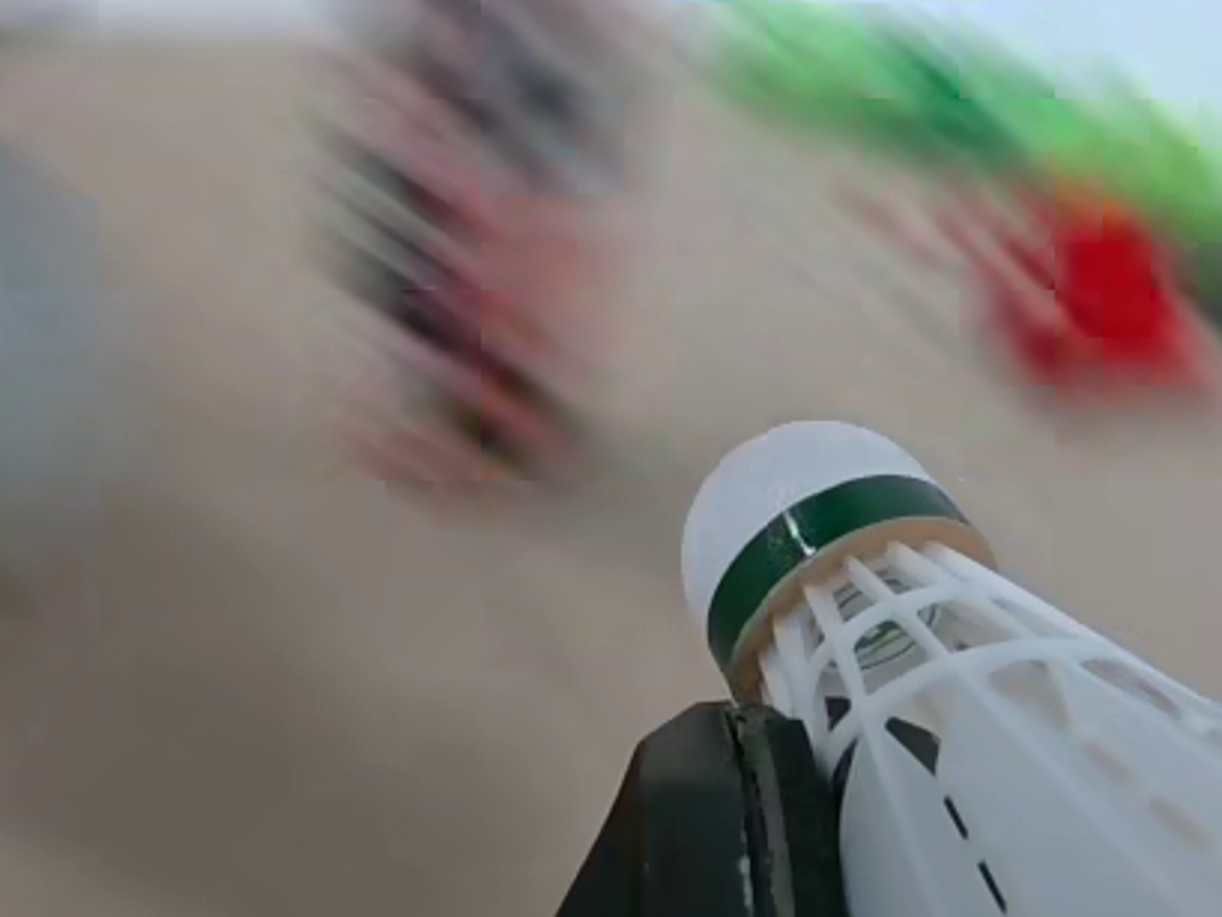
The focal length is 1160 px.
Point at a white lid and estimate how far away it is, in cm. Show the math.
Position in the image: (781, 467)
Opposite edges: (681, 562), (880, 436)
Size in the image = √((880 - 681)² + (562 - 436)²) = 236 px
True size ≈ 2.1 cm
Depth = focal length × true size / size in the image = 1160 × 2.1 / 236 = 10.3 cm
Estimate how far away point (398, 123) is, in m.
0.278
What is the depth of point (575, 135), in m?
0.287
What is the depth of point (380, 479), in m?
0.342
